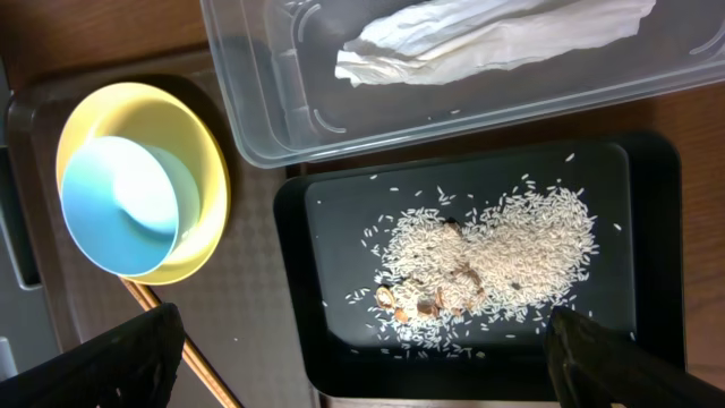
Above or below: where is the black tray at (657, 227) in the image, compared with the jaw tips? above
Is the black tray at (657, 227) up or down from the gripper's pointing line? down
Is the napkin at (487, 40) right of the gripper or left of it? right
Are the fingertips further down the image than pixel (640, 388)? no
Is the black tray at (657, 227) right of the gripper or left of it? right
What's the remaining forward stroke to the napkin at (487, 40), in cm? 19.7cm
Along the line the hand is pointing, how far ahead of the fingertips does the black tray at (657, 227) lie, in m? 0.149m
